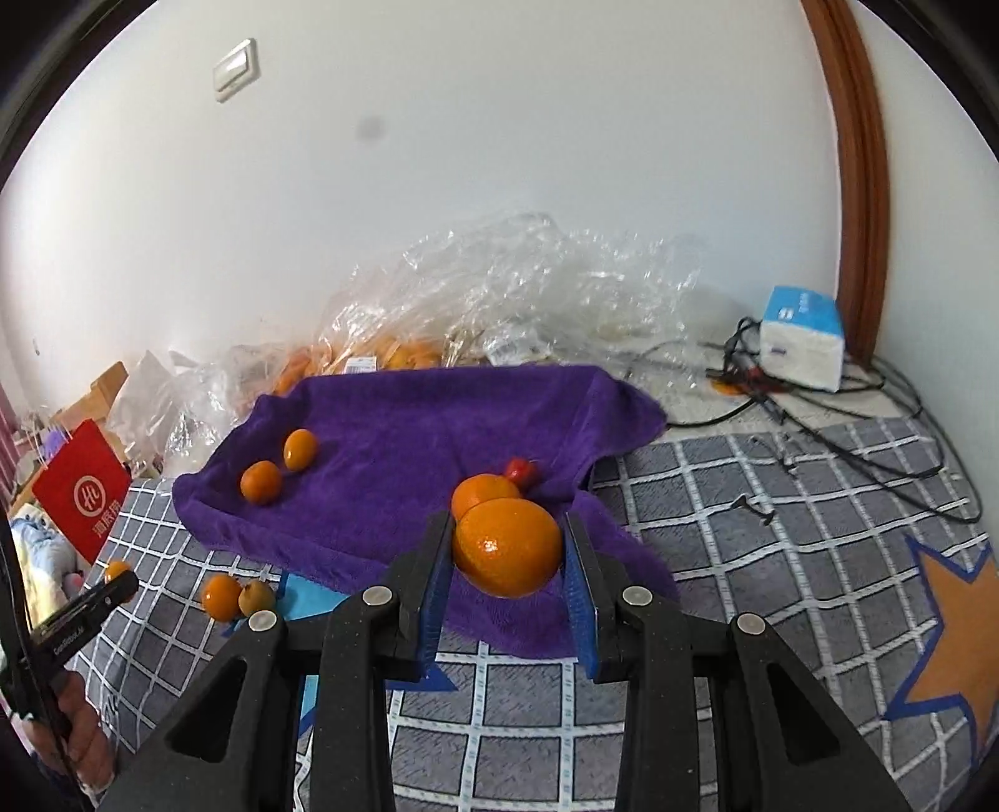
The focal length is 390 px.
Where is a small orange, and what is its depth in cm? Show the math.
Pixel: (480, 489)
Edges: (451, 504), (508, 481)
Span in the image = √((508 - 451)² + (504 - 481)²) = 61 px
Real span ≈ 3.5 cm
Distance from the camera = focal length · real span / span in the image = 390 · 3.5 / 61 = 22.4 cm
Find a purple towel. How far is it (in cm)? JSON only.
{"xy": [400, 438], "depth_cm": 32.8}
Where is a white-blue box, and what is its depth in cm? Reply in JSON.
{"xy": [803, 345], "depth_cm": 26.9}
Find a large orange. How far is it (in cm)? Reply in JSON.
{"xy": [507, 542], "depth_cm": 9.9}
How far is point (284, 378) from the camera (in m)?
0.41
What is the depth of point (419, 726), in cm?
14.1
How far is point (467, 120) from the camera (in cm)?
33.3
